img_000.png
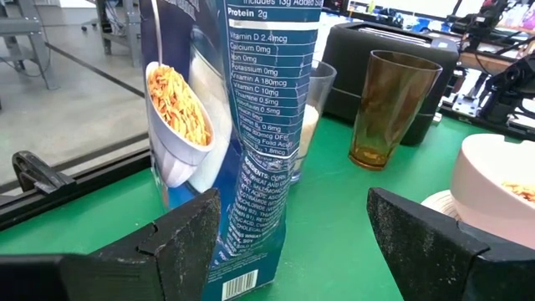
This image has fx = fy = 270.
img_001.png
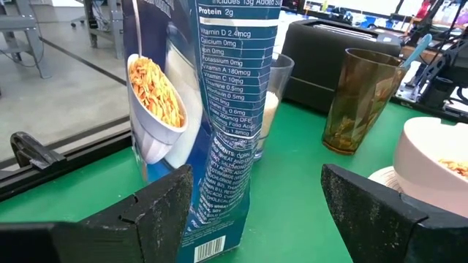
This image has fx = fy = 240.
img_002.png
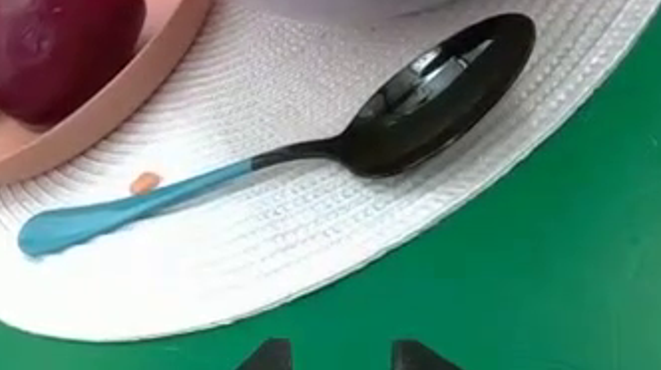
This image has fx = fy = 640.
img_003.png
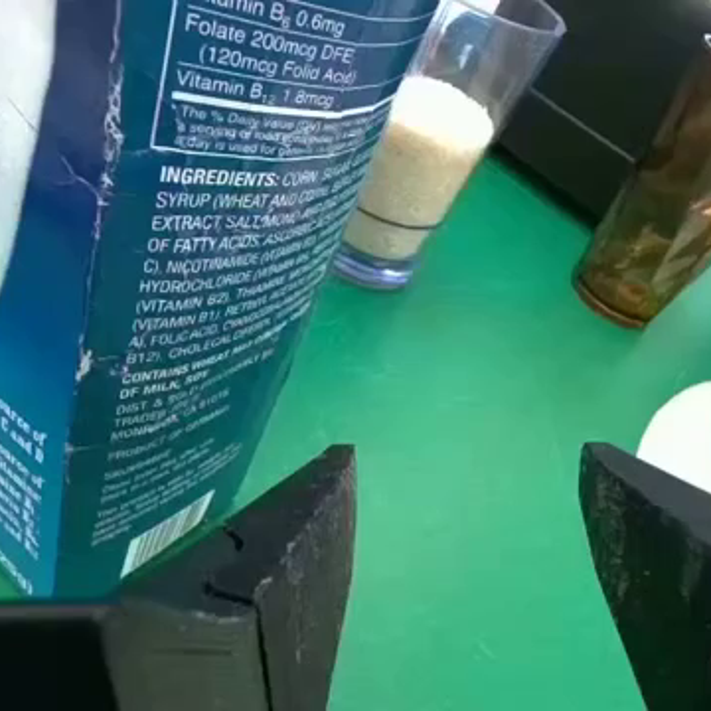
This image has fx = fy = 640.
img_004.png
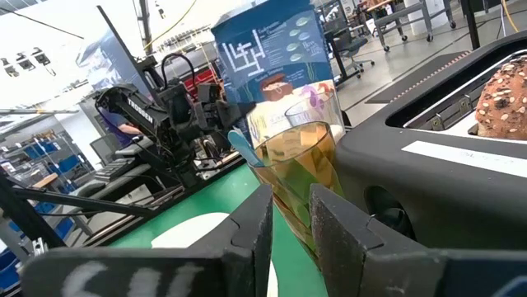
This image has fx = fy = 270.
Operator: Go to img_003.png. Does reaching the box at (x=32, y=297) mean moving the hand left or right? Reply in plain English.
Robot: My answer: left.
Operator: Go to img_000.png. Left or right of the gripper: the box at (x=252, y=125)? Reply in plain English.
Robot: Left.
